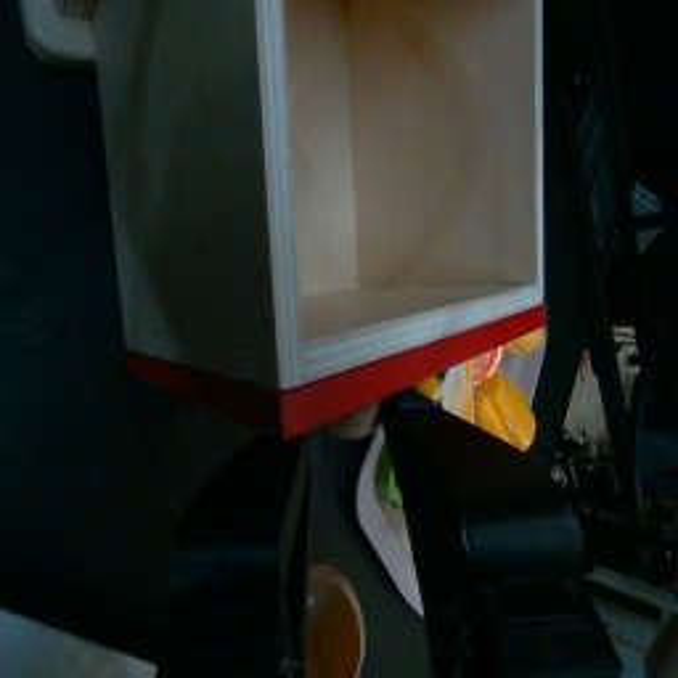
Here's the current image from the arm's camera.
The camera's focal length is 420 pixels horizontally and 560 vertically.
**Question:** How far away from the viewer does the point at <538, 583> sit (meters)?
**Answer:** 0.071 m

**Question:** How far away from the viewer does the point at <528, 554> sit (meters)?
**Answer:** 0.071 m

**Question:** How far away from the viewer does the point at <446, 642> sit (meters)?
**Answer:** 0.098 m

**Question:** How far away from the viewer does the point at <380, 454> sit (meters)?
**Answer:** 0.219 m

